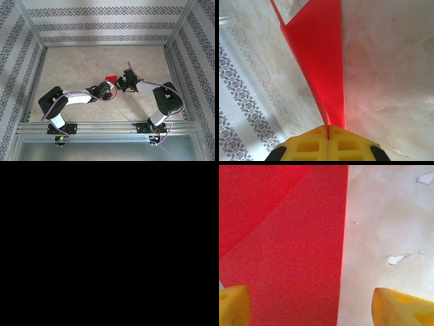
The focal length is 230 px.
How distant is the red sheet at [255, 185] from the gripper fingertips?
The separation between the fingertips and the red sheet at [255, 185] measures 2.7 in.
